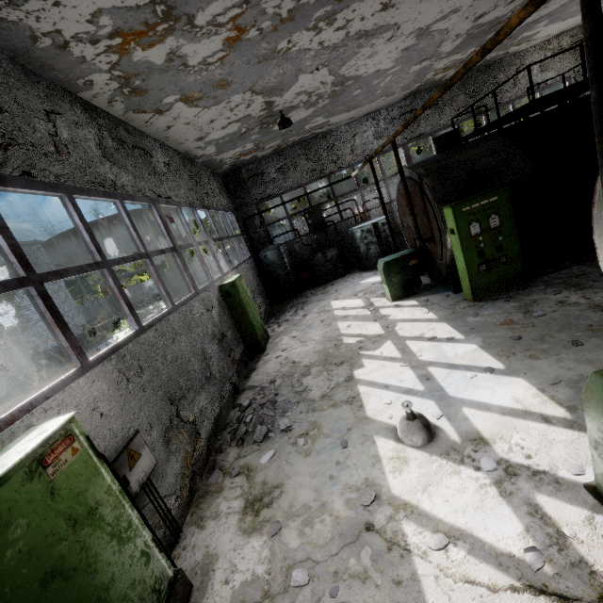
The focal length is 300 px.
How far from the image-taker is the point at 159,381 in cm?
495

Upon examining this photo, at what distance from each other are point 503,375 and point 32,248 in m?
40.4

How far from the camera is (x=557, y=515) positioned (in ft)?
9.31

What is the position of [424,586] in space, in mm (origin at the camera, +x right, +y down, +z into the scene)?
(1105, 2561, 2709)

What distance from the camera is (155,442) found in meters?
4.39

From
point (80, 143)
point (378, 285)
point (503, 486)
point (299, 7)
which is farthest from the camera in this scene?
point (378, 285)

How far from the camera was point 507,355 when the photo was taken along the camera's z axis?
522cm

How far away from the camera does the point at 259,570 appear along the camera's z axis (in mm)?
3365

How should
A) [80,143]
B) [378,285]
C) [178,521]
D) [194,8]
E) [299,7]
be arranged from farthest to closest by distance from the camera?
[378,285]
[299,7]
[80,143]
[194,8]
[178,521]

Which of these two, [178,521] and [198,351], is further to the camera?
[198,351]

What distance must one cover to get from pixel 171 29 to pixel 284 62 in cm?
308

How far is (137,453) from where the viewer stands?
392 cm

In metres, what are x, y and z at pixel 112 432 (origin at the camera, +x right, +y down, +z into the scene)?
(-2.34, 1.63, 3.74)

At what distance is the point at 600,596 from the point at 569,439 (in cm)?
159

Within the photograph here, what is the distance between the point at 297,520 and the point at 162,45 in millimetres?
7591

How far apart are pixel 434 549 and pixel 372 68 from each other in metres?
11.7

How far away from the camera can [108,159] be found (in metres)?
5.79

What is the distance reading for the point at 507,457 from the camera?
11.6 feet

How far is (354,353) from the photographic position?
7320 millimetres

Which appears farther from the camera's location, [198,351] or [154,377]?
[198,351]

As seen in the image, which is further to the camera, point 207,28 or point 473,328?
point 473,328

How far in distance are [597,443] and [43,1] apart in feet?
25.1

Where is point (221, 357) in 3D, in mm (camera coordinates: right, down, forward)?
(-2006, 1413, 7598)
